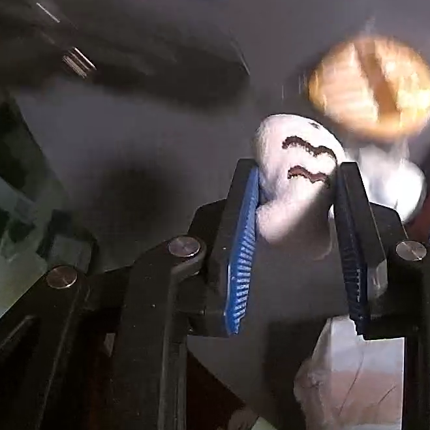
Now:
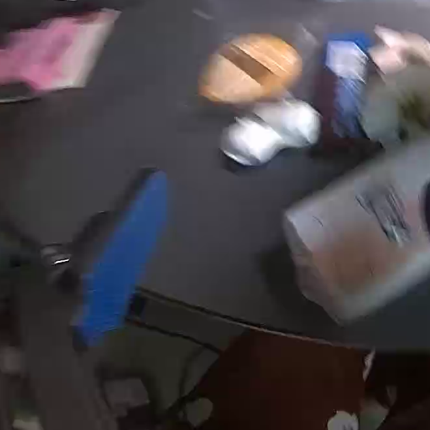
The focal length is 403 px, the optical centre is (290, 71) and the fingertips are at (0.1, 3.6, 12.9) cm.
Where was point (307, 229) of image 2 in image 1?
[342, 350]
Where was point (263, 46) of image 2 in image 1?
[406, 66]
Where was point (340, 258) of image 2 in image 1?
[356, 396]
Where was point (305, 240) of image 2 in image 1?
[334, 360]
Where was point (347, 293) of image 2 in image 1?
[337, 425]
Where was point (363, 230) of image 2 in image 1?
[389, 382]
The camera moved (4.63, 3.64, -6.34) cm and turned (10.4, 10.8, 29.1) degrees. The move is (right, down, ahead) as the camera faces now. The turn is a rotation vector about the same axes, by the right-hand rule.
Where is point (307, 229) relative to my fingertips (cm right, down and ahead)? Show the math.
Match in image 1: (342, 350)
Lens distortion: too large to triangulate
Depth ≈ 18.0 cm
Right of the camera ≈ 0.8 cm
Down from the camera ≈ 7.5 cm
Offset = (right, down, depth) − fingertips = (0.8, 7.5, 18.0) − (0.1, 3.6, 12.9) = (0.7, 3.9, 5.1) cm
Would the fingertips close on that exact spot? no
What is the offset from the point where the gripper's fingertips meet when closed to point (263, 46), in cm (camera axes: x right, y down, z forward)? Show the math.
Match in image 1: (406, 66)
Lens distortion: small
Corrected for the turn = (406, 66) rotated by (-10.4, -10.8, -29.1) degrees = (332, 100)
Disparity in x = 332 − 263 = 69 px
Pixels from centre = 332 − 290 = 42 px
Depth = (focal length × move right − pixels from centre × move ahead) ÷ disparity = (403 × 4.63 − 42 × (-6.34)) ÷ 69 = (1865.89 − (-266.28)) ÷ 69 = 2132.17 ÷ 69 = 30.9 cm
Right of the camera = (x − centre x) × depth ÷ focal length = (263 − 290) × 30.9 ÷ 403 = -2.1 cm
Down from the camera = (y − centre y) × depth ÷ focal length = (46 − 71) × 30.9 ÷ 403 = -1.9 cm
Offset = (right, down, depth) − fingertips = (-2.1, -1.9, 30.9) − (0.1, 3.6, 12.9) = (-2.2, -5.5, 18.0) cm
Would the fingertips close on that exact spot? no
